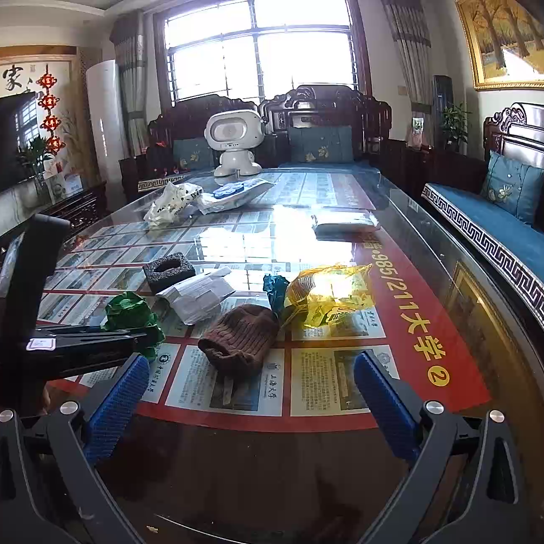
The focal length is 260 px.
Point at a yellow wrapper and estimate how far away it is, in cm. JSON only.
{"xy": [329, 292], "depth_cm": 23.4}
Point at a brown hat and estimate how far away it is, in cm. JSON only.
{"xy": [228, 349], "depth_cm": 21.8}
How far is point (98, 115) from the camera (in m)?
1.818
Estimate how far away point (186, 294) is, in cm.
28.7
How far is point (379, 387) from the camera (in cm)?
8.4
